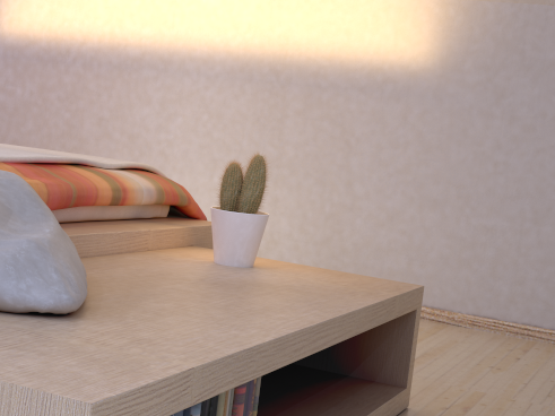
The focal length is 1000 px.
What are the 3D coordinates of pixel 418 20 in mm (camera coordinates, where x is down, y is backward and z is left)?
(-729, -3898, -551)

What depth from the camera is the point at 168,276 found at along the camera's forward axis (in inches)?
83.0

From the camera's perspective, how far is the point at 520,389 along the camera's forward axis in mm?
2870

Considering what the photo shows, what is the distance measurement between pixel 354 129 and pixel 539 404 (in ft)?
5.20

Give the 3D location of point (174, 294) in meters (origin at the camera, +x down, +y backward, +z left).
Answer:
(0.16, -1.89, 0.19)

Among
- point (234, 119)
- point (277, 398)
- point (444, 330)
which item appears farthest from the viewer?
point (234, 119)

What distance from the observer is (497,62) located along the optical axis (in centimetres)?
378

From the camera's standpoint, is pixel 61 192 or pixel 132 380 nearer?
pixel 132 380

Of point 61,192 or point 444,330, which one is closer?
point 61,192

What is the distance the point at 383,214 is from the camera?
3.96m

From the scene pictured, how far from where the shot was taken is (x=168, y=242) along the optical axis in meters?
2.59

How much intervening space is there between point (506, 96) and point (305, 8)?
2.94 ft

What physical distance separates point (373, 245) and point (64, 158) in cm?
177

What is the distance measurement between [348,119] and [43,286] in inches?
103

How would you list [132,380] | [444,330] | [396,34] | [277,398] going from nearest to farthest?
[132,380] < [277,398] < [444,330] < [396,34]

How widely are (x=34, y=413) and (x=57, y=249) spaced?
0.54 m

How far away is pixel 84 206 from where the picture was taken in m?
2.42

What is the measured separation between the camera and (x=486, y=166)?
12.5ft

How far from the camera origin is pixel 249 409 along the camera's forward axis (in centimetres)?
174

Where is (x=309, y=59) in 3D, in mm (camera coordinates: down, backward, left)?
(-605, -4070, -129)

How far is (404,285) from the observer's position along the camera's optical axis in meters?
2.44

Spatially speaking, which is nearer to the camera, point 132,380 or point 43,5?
point 132,380

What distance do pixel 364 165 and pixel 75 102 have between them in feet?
4.56
